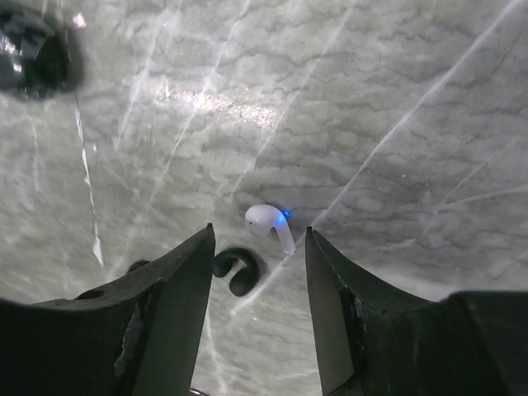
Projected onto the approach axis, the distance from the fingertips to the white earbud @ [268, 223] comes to 0.4 in.
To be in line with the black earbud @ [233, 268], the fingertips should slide 0.6 in to the left.
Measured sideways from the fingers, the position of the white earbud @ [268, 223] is 0.2 in to the right.
